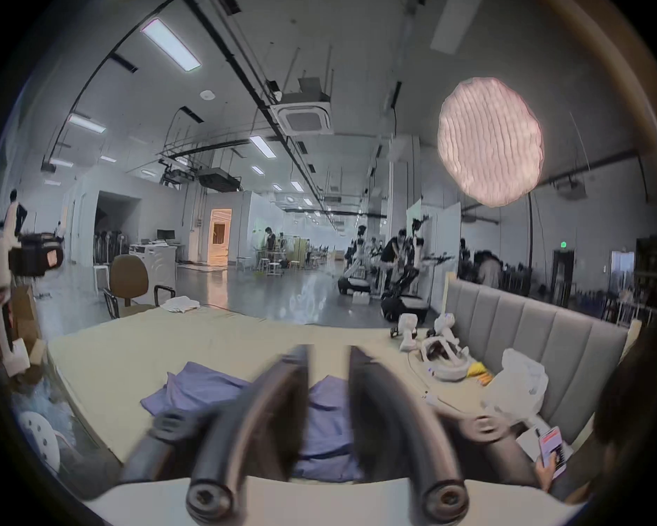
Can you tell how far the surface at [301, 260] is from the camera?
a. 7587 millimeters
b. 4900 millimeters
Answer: a.
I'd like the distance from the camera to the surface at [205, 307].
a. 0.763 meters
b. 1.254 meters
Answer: b.
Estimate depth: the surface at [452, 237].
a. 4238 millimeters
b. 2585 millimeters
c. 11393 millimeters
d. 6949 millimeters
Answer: b.
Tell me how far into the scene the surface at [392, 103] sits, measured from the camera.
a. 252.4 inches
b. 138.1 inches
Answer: b.
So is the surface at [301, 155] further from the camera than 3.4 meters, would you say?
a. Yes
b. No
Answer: a.
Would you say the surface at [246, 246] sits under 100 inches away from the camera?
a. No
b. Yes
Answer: a.
